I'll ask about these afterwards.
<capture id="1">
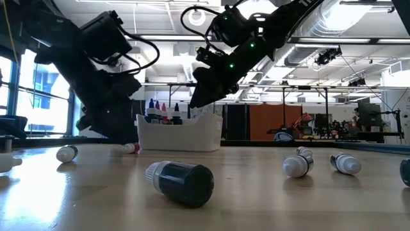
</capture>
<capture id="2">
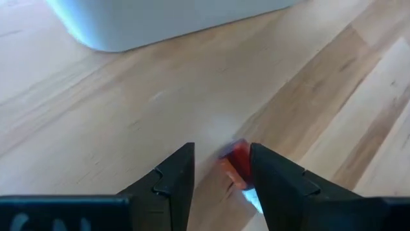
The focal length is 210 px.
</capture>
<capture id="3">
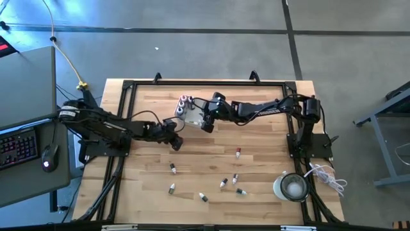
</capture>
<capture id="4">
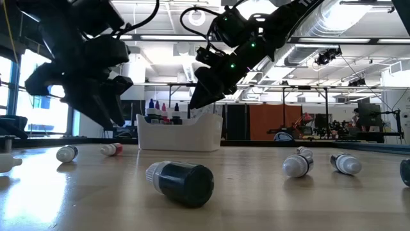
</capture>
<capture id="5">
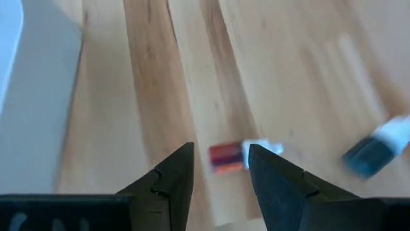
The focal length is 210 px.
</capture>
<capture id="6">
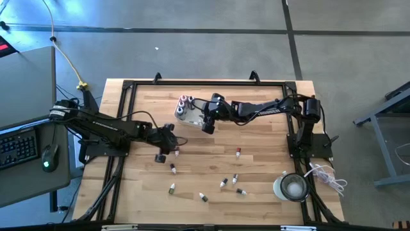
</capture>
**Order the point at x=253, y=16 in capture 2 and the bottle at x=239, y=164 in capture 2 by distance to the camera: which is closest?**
bottle at x=239, y=164 in capture 2

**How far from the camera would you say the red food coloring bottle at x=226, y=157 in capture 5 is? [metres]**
0.150

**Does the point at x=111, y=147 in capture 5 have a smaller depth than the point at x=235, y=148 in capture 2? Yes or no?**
No

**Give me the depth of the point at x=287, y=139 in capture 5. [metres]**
0.152

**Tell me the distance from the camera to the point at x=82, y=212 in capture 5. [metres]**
0.034

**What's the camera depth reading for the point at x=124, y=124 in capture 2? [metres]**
0.118

